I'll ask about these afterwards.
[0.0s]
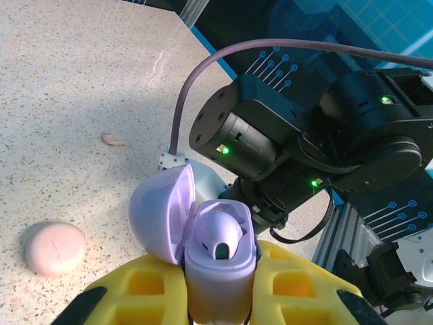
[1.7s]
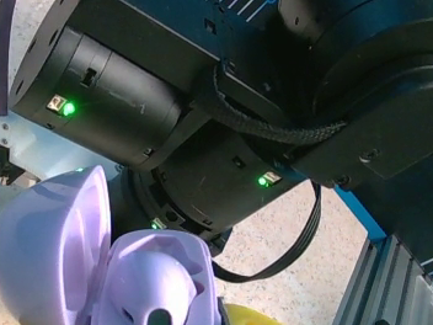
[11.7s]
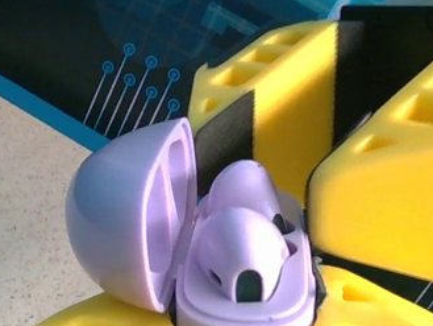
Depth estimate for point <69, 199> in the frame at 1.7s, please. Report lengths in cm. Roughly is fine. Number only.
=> 7
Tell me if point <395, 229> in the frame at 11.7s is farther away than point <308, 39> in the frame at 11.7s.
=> No.
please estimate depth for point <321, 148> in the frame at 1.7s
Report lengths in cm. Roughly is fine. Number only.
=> 16
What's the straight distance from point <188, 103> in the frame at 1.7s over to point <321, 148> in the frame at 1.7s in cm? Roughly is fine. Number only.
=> 5
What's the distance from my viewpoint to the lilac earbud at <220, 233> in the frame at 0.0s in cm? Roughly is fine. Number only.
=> 7
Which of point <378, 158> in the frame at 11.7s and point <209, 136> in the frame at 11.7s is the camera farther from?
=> point <209, 136> in the frame at 11.7s
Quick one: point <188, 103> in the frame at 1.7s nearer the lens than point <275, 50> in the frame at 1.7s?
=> Yes.
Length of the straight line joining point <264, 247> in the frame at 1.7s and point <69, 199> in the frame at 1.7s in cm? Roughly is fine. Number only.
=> 47
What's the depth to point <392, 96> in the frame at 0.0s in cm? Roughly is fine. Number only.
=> 18
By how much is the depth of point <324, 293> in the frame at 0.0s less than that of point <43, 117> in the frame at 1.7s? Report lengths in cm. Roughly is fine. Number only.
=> 10
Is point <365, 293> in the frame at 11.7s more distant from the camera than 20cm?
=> No.
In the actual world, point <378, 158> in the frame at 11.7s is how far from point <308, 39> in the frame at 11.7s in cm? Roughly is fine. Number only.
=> 6
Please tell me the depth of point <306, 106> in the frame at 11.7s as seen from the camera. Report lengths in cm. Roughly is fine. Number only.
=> 14
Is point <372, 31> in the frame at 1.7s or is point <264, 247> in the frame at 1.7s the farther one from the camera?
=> point <264, 247> in the frame at 1.7s
